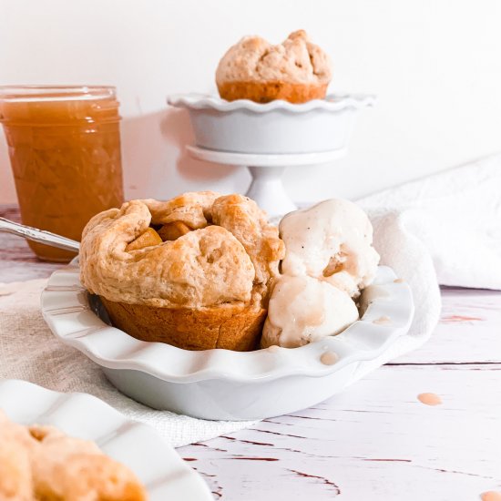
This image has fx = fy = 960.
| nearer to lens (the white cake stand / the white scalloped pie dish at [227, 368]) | The white scalloped pie dish. |
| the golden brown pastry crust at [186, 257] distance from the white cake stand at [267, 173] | 275 millimetres. |
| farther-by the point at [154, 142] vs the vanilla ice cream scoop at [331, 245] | 314 millimetres. |
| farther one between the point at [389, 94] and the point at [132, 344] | The point at [389, 94]. |
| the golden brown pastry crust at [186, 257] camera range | 413 millimetres. |
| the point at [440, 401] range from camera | 444 millimetres. |
